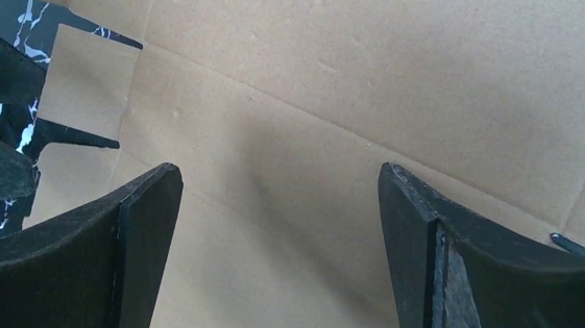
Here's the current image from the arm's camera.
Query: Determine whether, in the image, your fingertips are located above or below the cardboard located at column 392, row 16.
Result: below
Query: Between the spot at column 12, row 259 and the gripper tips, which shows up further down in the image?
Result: the spot at column 12, row 259
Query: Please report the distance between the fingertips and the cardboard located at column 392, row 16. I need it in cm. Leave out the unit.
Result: 7
